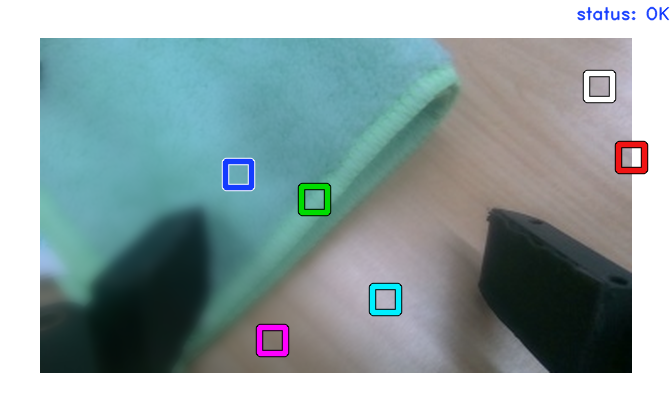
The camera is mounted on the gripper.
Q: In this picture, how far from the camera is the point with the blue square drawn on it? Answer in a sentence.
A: The estimated depth of the point with the blue square drawn on it from the camera is 0.091 meters.
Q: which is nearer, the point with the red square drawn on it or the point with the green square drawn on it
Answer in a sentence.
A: Between the point with the red square drawn on it and the point with the green square drawn on it, the one that comes first in depth is the point with the green square drawn on it.
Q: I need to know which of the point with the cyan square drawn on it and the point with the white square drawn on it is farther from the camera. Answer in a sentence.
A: Between the point with the cyan square drawn on it and the point with the white square drawn on it, the object deeper in the scene is the point with the white square drawn on it.
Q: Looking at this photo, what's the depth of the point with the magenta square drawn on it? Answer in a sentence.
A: The depth at the point with the magenta square drawn on it is 0.097 meters.
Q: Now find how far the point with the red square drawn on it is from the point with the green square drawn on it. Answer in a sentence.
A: The 3D distance between the point with the green square drawn on it and the point with the red square drawn on it comes to 0.111 meters.
